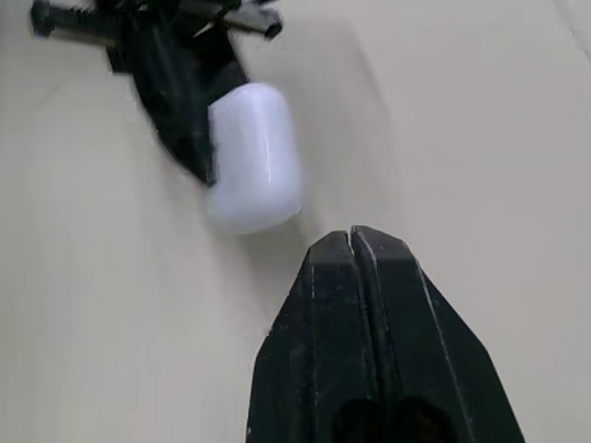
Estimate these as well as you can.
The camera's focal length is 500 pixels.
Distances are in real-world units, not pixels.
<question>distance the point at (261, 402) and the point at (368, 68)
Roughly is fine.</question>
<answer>30 cm</answer>
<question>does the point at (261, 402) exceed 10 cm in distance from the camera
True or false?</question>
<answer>false</answer>
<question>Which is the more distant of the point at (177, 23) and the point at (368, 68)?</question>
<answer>the point at (368, 68)</answer>
